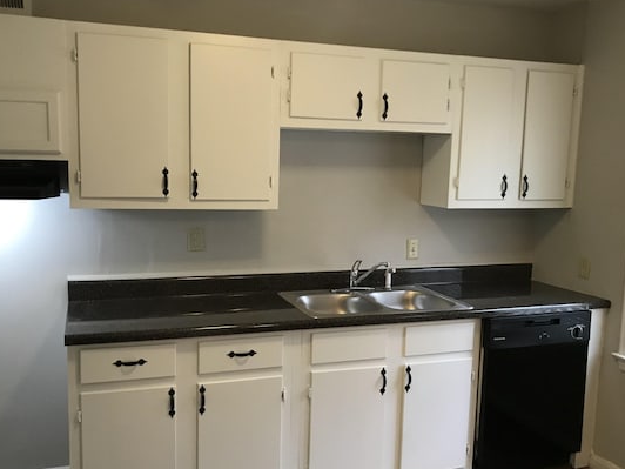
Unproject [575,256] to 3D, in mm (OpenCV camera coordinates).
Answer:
(1475, 126, 3496)

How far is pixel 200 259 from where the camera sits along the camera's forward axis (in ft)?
10.3

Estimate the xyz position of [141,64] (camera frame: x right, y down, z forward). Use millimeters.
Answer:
(-720, -717, 2635)

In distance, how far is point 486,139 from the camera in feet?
10.7

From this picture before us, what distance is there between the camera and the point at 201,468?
8.52 ft

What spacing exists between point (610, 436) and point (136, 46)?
9.84 ft

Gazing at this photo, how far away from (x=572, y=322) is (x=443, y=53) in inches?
62.5

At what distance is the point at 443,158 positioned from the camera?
3293 mm

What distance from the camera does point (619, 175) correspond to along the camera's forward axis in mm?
3201

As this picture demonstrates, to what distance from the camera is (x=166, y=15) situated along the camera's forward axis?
298 cm

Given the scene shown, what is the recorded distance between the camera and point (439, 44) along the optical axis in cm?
343

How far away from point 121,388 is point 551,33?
3.02m

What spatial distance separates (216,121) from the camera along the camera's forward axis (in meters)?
2.76

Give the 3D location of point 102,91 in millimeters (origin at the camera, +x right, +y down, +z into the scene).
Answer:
(-873, -596, 2600)

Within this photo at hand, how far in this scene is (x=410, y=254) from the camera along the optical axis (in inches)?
139

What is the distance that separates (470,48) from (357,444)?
2.21m

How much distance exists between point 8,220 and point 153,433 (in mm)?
1191

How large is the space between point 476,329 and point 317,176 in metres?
1.12

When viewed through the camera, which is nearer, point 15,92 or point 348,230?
point 15,92

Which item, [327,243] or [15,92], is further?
[327,243]

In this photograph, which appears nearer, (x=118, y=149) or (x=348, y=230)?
(x=118, y=149)
